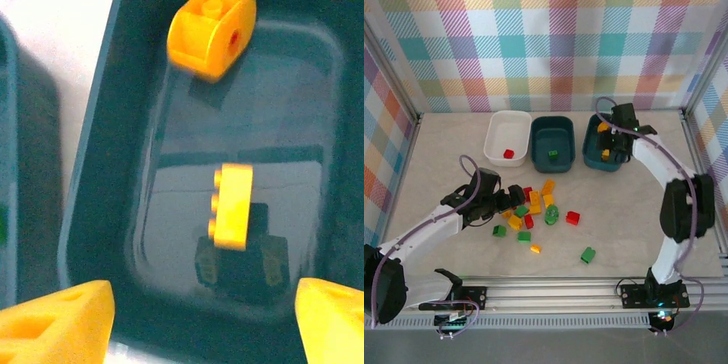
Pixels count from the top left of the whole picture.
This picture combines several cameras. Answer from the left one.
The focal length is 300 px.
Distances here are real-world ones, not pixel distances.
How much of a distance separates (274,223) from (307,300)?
0.129 metres

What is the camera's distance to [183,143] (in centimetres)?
22.8

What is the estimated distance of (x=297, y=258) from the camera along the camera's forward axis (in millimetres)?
201

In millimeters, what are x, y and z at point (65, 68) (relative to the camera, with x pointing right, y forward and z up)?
(-100, 261, 98)

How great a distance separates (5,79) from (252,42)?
0.212m

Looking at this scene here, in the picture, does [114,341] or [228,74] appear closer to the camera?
[114,341]

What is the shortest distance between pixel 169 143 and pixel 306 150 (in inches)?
3.97

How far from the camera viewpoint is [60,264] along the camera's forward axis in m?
0.169

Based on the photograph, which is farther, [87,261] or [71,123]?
[71,123]

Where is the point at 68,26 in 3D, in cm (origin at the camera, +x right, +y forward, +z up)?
(-9.9, 26.6, 13.6)

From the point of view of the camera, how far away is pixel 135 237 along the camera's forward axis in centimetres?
22.6

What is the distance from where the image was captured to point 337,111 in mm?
203

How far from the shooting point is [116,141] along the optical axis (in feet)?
0.675

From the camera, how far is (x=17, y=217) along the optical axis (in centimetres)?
18.7

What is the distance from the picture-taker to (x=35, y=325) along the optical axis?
0.073m

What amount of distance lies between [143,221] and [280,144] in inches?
4.58

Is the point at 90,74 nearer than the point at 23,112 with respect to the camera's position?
No

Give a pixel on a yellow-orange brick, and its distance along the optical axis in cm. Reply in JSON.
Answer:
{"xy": [232, 205], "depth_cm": 18.8}
